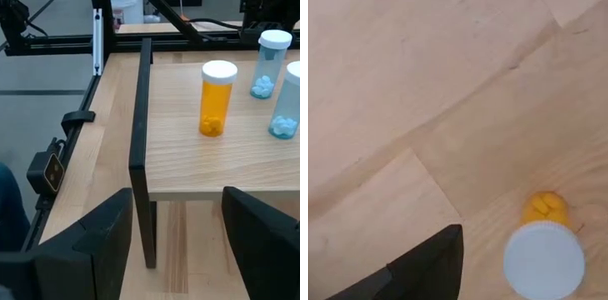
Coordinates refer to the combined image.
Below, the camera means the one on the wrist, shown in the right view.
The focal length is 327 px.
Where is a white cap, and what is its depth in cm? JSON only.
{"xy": [545, 263], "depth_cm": 10.1}
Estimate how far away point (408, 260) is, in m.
0.078
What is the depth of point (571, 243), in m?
0.099
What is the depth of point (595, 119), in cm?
15.5
